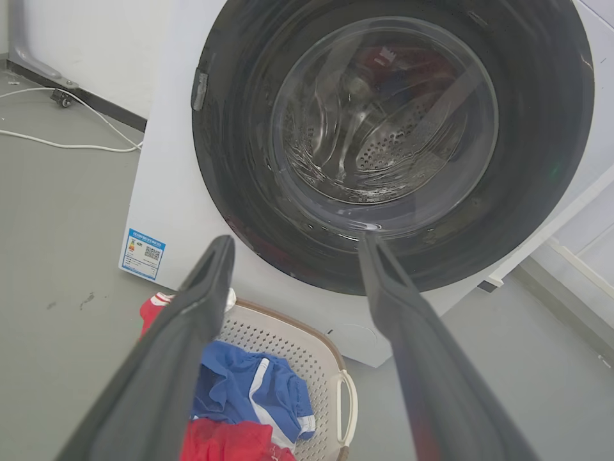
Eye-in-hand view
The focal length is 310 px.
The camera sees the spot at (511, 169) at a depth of 40.3 centimeters.
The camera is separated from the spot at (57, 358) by 50.0 centimeters.
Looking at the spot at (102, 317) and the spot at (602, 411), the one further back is the spot at (602, 411).
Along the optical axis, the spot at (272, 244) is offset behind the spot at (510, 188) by 8.5 centimeters.
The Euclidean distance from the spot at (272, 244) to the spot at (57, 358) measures 39.1 centimeters.
